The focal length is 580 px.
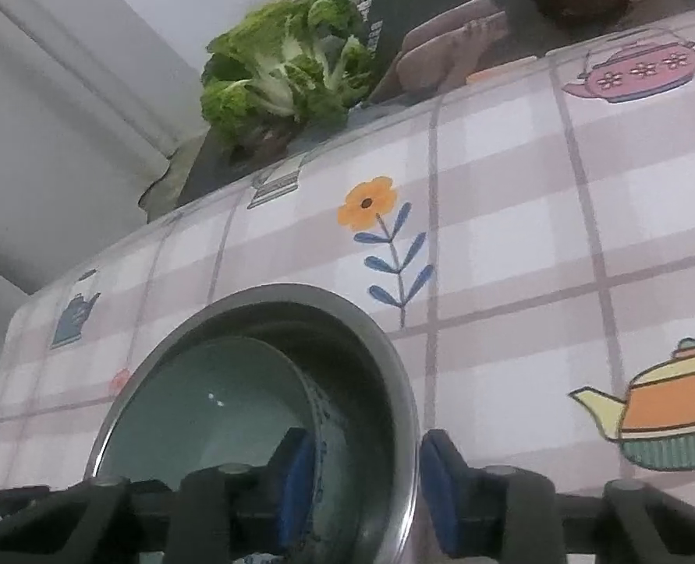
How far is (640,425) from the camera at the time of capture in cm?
17.3

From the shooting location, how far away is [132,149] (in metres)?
1.640

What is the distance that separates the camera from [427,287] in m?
0.260

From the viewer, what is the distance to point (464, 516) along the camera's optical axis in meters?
0.089

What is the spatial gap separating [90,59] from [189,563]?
5.735 ft

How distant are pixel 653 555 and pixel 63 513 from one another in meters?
0.085

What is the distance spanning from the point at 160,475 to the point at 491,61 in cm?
37.2

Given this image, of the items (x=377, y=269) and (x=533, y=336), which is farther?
(x=377, y=269)

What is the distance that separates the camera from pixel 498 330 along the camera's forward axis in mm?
226

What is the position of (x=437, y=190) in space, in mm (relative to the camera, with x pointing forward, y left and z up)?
(290, -45, 46)

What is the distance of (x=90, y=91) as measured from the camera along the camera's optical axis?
1.514m

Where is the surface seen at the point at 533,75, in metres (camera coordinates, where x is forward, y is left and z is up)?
(0.302, -0.103, 0.117)

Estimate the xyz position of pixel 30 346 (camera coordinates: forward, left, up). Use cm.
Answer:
(48.8, 29.8, -5.7)

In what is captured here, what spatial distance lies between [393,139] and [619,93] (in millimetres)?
133

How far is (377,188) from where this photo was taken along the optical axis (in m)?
0.316

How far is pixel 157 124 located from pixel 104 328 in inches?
56.94

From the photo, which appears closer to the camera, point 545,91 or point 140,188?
point 545,91

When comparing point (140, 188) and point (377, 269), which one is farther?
point (140, 188)

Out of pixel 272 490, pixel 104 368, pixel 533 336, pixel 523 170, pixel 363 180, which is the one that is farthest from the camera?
pixel 104 368

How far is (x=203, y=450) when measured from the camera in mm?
201

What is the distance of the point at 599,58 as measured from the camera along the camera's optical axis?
279mm

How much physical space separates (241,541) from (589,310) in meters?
0.165

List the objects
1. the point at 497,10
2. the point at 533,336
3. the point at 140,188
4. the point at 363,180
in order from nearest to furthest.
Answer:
the point at 533,336 < the point at 363,180 < the point at 497,10 < the point at 140,188
